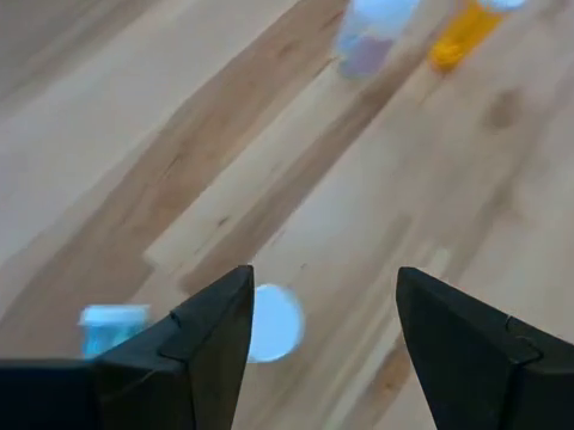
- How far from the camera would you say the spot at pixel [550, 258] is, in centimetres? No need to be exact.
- 24 cm
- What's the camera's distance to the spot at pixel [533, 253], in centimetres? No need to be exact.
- 24 cm
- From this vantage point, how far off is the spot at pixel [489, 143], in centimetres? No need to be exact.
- 25 cm
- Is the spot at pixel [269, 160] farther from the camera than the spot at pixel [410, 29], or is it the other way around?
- The spot at pixel [410, 29]
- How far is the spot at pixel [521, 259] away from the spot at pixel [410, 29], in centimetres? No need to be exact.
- 17 cm
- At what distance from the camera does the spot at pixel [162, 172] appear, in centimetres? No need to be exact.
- 21 cm
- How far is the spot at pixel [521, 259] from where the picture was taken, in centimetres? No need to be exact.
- 24 cm
